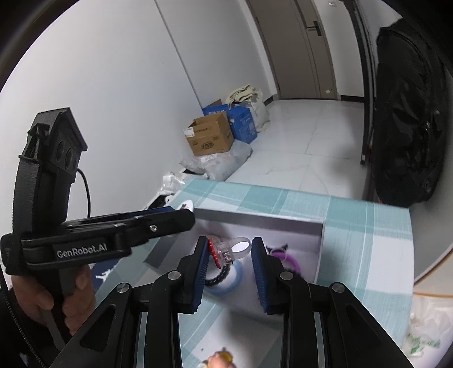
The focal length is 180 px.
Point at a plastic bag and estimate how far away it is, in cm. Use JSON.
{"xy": [219, 166], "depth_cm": 102.6}
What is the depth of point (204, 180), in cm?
37.7
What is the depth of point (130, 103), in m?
0.78
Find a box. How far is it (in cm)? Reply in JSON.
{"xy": [209, 134], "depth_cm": 103.0}
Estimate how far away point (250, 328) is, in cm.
14.6
